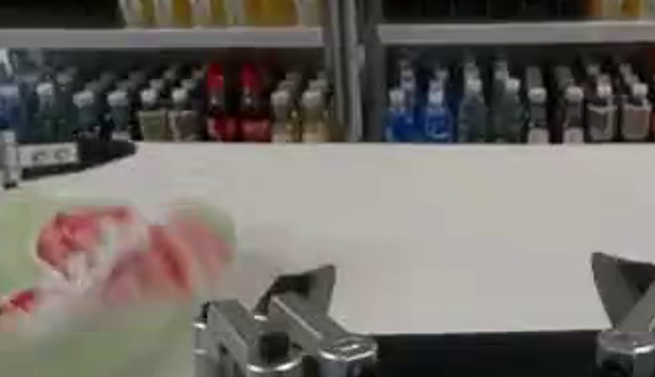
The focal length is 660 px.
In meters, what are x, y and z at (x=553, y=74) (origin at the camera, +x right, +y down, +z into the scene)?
(0.518, -0.262, 1.429)

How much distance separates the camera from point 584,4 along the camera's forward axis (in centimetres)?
127.0

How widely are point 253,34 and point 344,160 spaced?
0.80m

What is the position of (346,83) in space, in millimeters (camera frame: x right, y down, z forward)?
(41, -209, 1313)

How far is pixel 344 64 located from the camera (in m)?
1.29

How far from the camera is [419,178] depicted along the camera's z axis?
23.97 inches

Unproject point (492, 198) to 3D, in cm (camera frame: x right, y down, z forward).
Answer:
(14.5, 0.9, 56.4)

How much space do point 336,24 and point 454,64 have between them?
1.289ft

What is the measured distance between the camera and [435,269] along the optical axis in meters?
0.48

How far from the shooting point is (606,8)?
4.067 ft

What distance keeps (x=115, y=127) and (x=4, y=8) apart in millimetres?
327

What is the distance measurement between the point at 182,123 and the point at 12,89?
37.5 cm

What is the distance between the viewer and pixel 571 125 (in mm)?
1339

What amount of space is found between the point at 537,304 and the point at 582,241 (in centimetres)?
8.9

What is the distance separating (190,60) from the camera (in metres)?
1.69

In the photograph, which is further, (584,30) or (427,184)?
(584,30)

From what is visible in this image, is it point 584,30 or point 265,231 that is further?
point 584,30

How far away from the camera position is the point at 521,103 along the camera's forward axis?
1381 millimetres

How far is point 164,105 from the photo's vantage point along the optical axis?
1.51 meters

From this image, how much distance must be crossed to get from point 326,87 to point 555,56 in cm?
56.0

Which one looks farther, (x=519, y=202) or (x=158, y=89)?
(x=158, y=89)
